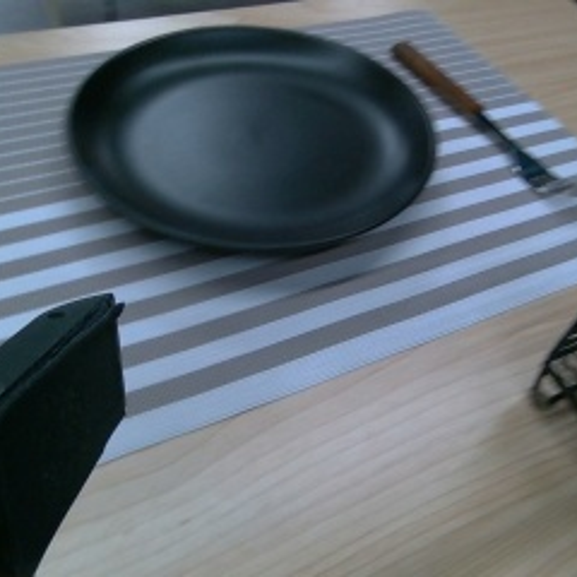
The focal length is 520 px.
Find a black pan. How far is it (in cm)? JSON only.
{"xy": [253, 140], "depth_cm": 32.0}
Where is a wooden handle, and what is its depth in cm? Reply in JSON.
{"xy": [412, 58], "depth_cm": 39.2}
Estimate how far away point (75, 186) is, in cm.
28.9
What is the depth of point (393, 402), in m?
0.225
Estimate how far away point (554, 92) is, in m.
0.400
